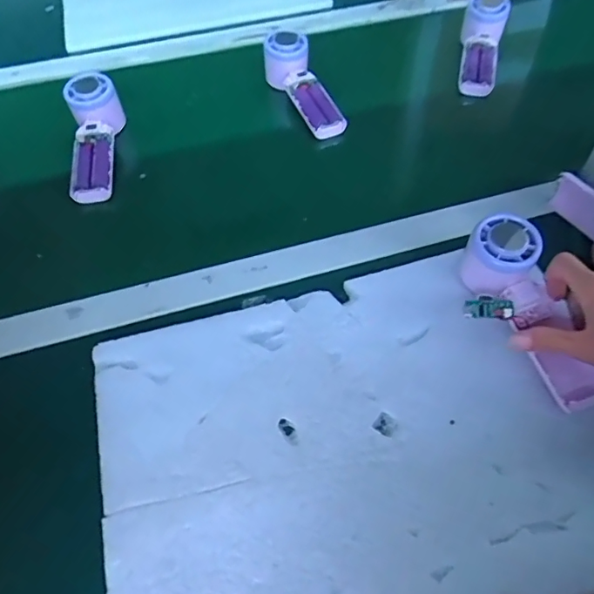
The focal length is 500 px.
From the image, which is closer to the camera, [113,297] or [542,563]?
[542,563]

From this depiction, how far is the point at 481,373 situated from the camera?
1.322 ft

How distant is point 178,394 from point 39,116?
539 mm

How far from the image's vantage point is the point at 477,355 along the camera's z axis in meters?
0.416

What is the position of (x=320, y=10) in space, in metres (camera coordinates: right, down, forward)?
(0.037, -0.445, 0.782)

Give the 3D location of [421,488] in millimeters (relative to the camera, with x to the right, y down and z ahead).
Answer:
(89, 136, 355)

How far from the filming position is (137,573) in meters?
0.328

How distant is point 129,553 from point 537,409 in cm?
31.0

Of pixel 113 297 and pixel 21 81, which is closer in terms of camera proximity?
pixel 113 297

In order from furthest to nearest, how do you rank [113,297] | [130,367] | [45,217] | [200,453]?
[45,217] > [113,297] > [130,367] > [200,453]

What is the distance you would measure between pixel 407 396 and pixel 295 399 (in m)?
0.089

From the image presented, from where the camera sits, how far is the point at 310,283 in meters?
0.469

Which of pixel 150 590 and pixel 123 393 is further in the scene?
pixel 123 393

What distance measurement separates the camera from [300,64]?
24.59 inches

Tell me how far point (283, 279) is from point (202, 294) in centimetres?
7.7

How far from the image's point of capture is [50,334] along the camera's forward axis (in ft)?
1.475

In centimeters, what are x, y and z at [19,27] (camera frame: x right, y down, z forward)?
(-44.0, -42.7, 80.4)

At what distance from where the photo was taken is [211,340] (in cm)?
42.5

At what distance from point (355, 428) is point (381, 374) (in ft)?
0.166

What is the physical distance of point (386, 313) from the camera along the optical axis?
0.443m

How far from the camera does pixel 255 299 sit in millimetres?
465

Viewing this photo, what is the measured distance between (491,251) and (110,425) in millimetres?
331

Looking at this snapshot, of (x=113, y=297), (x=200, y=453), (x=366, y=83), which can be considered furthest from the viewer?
(x=366, y=83)
